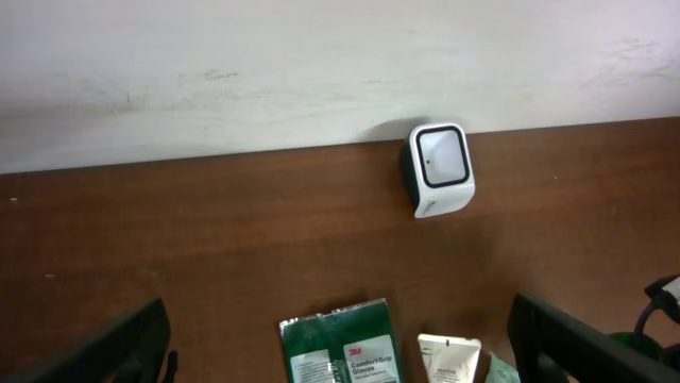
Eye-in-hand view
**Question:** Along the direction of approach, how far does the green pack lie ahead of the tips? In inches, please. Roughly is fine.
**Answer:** 9 inches

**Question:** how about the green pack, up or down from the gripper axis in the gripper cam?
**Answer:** Down

